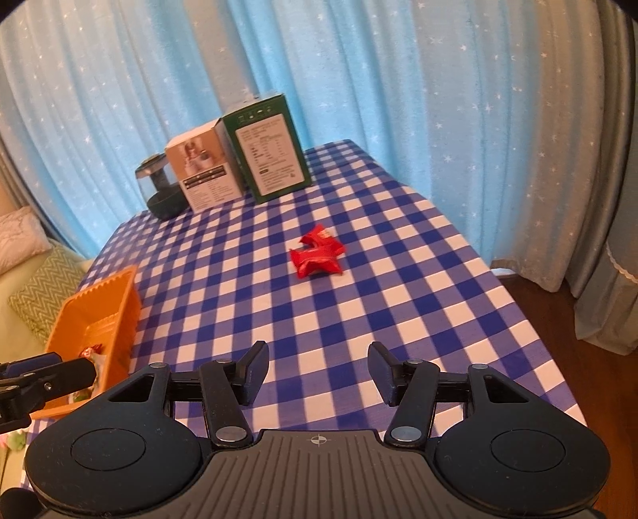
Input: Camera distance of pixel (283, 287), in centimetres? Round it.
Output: ~41 centimeters.
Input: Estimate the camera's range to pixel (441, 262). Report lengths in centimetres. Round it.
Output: ~36 centimeters.
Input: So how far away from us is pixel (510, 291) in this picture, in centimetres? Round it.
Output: ~116 centimeters.
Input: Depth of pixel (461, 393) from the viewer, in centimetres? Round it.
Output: ~8 centimeters.
